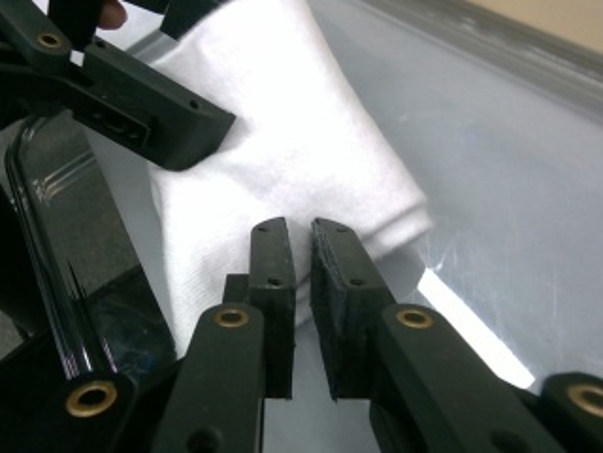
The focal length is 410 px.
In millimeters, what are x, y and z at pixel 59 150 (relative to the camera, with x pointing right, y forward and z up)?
(-118, 190, 37)

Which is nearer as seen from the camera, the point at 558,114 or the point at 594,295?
the point at 594,295

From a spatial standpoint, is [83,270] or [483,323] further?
[83,270]

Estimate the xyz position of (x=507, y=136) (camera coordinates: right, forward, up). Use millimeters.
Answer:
(70, 146, 31)

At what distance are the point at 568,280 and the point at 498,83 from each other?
80 mm

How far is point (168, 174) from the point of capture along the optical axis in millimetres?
104

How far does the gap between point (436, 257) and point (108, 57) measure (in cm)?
10.6

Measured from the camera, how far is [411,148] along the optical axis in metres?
0.151

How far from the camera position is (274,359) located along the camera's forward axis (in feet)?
0.241

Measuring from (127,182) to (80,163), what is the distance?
0.033 meters

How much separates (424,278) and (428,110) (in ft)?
0.230

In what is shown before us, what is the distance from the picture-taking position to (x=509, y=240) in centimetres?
12.6

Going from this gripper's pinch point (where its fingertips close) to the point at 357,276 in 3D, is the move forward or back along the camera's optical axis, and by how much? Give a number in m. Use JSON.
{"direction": "back", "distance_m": 0.039}

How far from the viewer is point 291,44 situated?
0.122 m

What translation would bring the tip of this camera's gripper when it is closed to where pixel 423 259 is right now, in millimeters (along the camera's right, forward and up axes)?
(38, 15, -3)

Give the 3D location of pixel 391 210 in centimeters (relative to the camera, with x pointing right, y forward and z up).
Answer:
(2.1, 9.8, 0.4)

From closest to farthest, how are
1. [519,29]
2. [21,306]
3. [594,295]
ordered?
[594,295], [519,29], [21,306]

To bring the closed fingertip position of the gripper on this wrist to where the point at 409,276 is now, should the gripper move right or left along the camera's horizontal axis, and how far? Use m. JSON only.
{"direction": "right", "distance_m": 0.033}

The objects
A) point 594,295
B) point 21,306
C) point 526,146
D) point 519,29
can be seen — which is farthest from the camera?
point 21,306

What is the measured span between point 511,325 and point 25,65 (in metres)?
0.138

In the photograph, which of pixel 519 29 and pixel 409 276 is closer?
pixel 409 276

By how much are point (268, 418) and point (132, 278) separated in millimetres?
69

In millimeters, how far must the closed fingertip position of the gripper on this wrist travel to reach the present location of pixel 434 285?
42

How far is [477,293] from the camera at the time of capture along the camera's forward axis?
0.119 m

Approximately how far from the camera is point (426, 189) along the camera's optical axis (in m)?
0.141

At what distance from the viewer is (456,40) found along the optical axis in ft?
0.579

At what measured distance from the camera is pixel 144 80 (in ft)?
0.287
